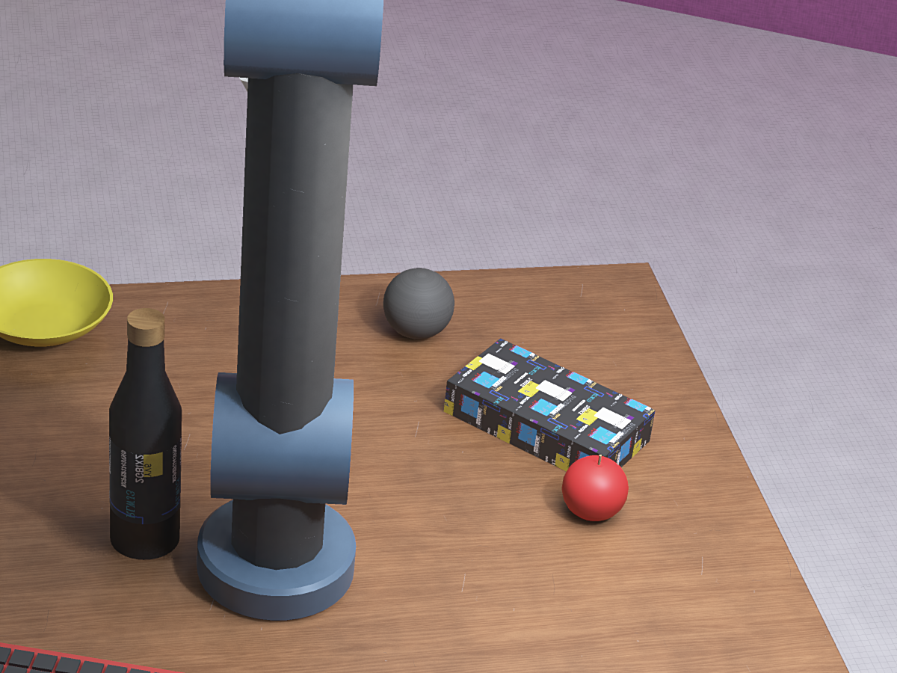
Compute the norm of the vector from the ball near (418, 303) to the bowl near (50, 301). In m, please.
0.37 m

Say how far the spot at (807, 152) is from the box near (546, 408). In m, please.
2.08 m

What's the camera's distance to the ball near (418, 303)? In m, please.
2.09 m

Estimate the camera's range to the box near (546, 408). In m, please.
2.00 m

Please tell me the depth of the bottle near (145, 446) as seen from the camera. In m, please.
1.77 m

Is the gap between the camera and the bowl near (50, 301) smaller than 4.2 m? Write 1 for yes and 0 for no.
1

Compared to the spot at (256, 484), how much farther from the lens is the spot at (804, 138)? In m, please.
2.28 m

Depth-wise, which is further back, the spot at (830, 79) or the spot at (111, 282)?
The spot at (830, 79)

